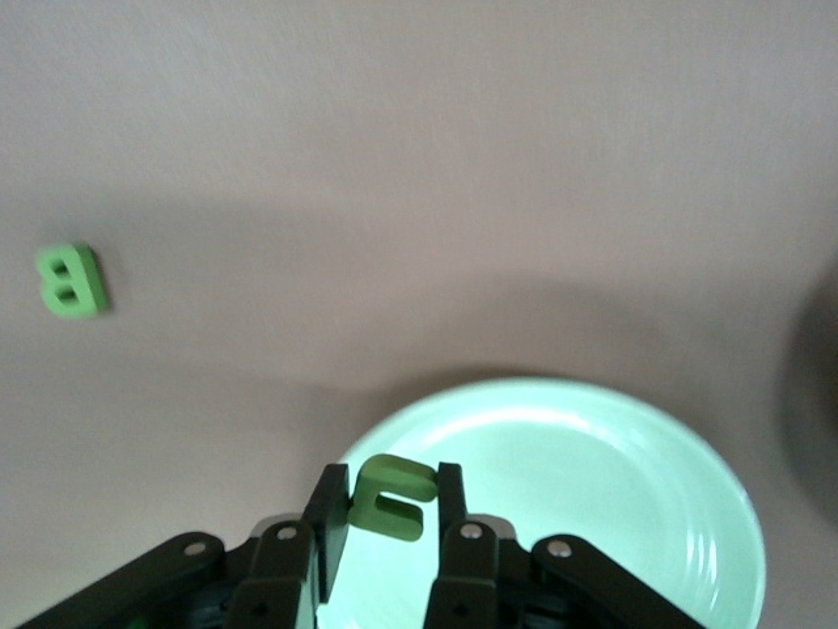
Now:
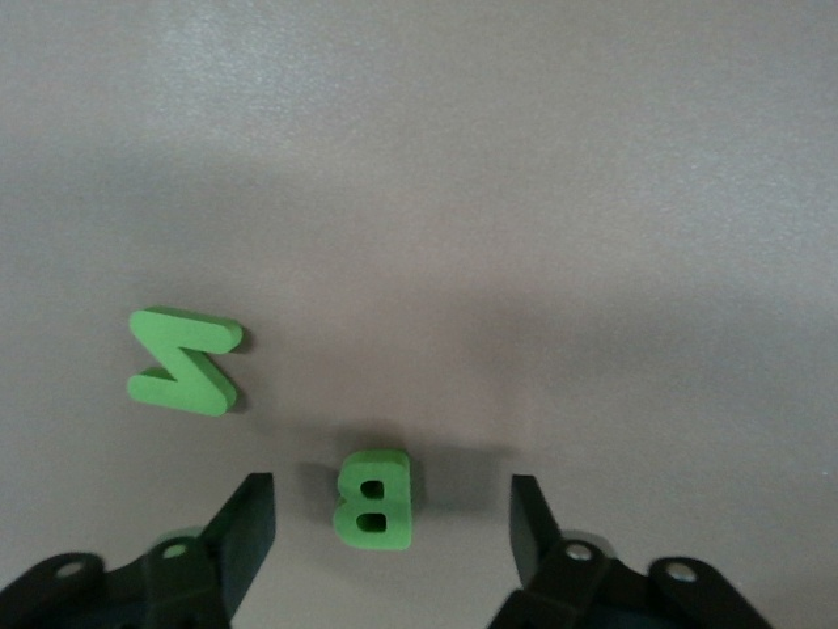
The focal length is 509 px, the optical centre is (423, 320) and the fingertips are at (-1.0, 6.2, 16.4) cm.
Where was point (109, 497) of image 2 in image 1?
out of view
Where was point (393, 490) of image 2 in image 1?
[73, 269]
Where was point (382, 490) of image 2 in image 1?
[67, 270]
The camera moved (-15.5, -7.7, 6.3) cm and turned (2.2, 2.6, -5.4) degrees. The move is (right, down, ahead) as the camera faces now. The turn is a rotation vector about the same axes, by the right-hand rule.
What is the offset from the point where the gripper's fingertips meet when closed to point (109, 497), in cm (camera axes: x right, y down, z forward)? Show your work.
In image 1: out of view, so can't triangulate
Depth ≈ 17.3 cm
Right of the camera ≈ -10.8 cm
Down from the camera ≈ 6.1 cm
Offset = (right, down, depth) - fingertips = (-10.8, 6.1, 17.3) - (-1.0, 6.2, 16.4) = (-9.8, -0.1, 0.9) cm
If I closed now, would that point be between the fingertips? no
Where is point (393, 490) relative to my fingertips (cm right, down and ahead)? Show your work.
In image 1: (73, 269)
Lens distortion: small
Corrected for the turn = (73, 269) rotated by (-2.2, -2.6, 5.4) degrees = (45, 253)
Shift in x = 45 - 393 = -348 px
Pixels from centre = 45 - 423 = -378 px
Depth = (focal length · move right - pixels from centre · move ahead) / shift = (509 · (-15.5) - (-378) · 6.3) / (-348) = (-7889.5 - (-2381.4)) / (-348) = -5508.1 / (-348) = 15.8 cm
Right of the camera = (x - centre x) · depth / focal length = (393 - 423) · 15.8 / 509 = -0.9 cm
Down from the camera = (y - centre y) · depth / focal length = (490 - 320) · 15.8 / 509 = 5.3 cm
Offset = (right, down, depth) - fingertips = (-0.9, 5.3, 15.8) - (-1.0, 6.2, 16.4) = (0.1, -0.9, -0.6) cm
If I closed now, would that point be between the fingertips? yes
